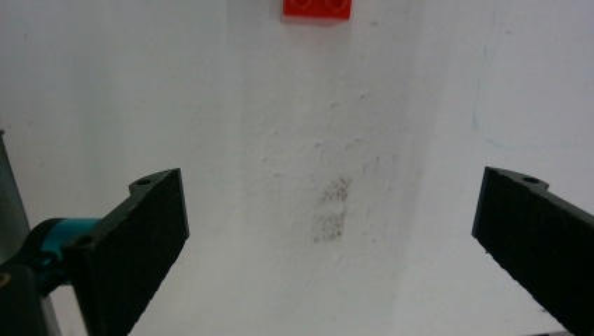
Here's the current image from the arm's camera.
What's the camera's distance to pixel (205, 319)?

Roughly 25.1 cm

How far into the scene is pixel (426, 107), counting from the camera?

Roughly 20.2 cm

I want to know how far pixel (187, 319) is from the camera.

Roughly 24.9 cm

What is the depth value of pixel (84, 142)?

Roughly 19.3 cm

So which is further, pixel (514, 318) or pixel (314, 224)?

Pixel (514, 318)

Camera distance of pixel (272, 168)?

Roughly 20.8 cm

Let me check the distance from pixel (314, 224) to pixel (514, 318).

Roughly 22.6 cm

